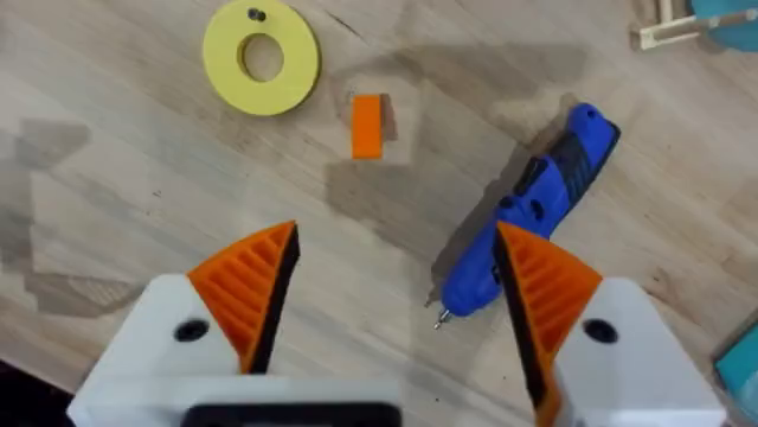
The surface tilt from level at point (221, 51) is 0 deg.
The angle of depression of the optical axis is 73 deg.
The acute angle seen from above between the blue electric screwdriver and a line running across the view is 55 deg.
